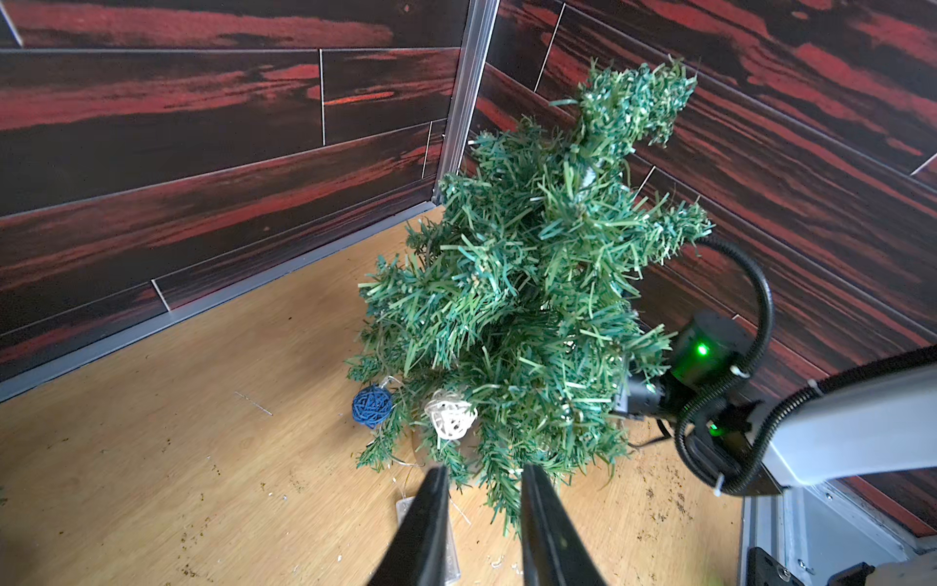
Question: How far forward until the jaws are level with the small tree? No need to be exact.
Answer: about 0.11 m

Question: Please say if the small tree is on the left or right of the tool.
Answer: right

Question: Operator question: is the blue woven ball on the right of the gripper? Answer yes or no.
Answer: no

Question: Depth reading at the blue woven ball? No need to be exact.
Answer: about 0.25 m

